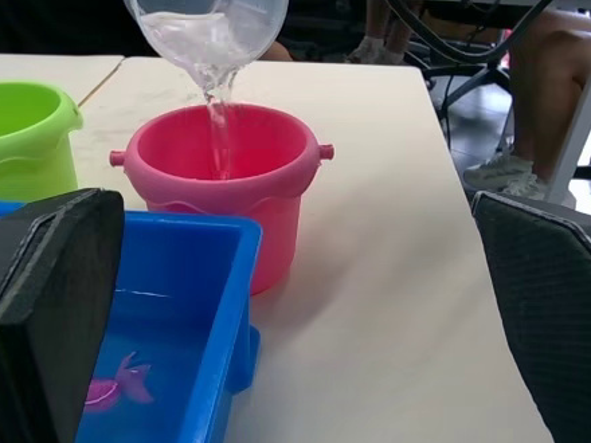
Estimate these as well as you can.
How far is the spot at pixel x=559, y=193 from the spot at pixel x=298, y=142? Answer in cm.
Roughly 119.2 centimeters in a straight line.

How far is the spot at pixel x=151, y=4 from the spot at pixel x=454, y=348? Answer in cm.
Roughly 26.1 centimeters in a straight line.

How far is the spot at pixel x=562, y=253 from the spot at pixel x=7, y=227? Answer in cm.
Roughly 7.6 centimeters in a straight line.

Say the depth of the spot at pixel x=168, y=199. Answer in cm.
27.9 centimeters.

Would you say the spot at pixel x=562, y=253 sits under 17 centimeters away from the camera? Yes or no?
Yes

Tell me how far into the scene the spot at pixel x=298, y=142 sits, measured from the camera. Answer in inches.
Roughly 13.1 inches.

